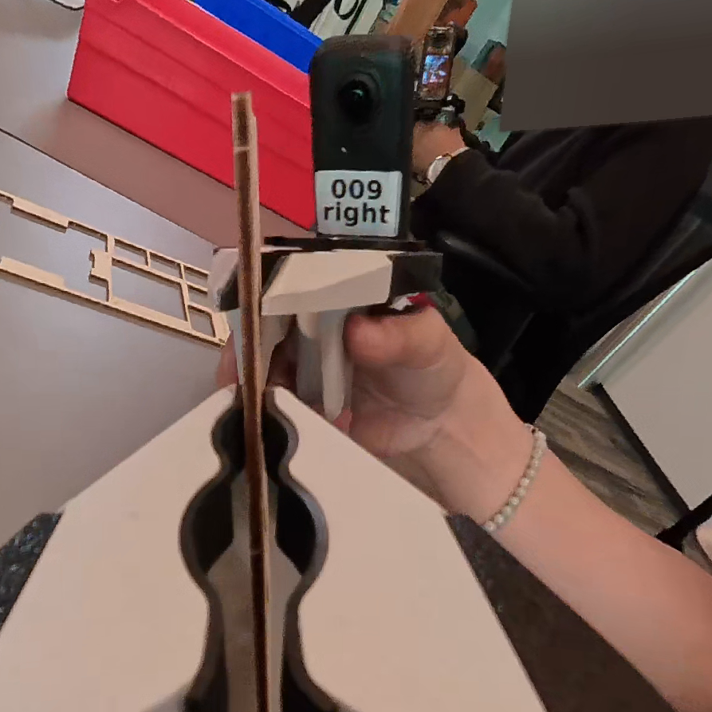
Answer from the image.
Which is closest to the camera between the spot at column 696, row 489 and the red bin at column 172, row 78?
The red bin at column 172, row 78 is in front.
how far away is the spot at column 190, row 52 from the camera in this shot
604mm or so.
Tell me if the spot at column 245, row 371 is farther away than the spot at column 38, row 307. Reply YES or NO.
NO
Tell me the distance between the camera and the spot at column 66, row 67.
Its depth is about 681mm.
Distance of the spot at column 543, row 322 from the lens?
Roughly 1140mm from the viewpoint.
